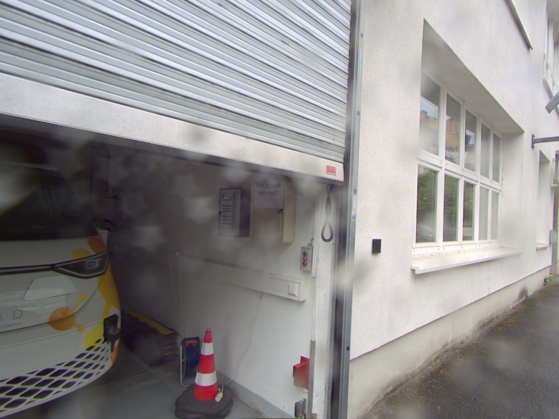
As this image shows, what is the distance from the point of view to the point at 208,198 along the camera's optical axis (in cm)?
312

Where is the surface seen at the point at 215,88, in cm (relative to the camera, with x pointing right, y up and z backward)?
(-26, 48, -141)

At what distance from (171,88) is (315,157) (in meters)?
1.00

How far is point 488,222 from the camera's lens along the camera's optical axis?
6.76m

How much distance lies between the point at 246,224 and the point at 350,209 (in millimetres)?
788

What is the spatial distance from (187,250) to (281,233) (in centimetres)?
136

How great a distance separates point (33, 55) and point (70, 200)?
236 cm

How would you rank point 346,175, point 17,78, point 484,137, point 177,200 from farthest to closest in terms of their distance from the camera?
point 484,137
point 177,200
point 346,175
point 17,78

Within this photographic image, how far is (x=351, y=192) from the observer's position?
89.7 inches

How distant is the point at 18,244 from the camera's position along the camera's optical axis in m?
2.27

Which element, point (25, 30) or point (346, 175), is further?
point (346, 175)

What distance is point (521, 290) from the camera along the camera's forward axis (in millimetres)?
6917

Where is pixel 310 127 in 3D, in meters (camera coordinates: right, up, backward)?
(0.18, 0.45, -1.95)

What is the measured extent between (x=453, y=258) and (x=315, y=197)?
2588 millimetres

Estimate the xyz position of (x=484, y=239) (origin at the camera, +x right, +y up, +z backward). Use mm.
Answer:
(3567, -509, -5990)

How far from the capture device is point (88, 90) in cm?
119

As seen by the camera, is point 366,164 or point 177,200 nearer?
point 366,164

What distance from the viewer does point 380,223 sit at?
8.50 feet

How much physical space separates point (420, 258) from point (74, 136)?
11.2ft

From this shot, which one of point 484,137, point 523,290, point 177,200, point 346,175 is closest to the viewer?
point 346,175

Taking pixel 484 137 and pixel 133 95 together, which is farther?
pixel 484 137

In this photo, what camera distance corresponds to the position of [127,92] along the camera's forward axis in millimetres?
1059

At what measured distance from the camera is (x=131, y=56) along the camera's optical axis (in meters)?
1.07
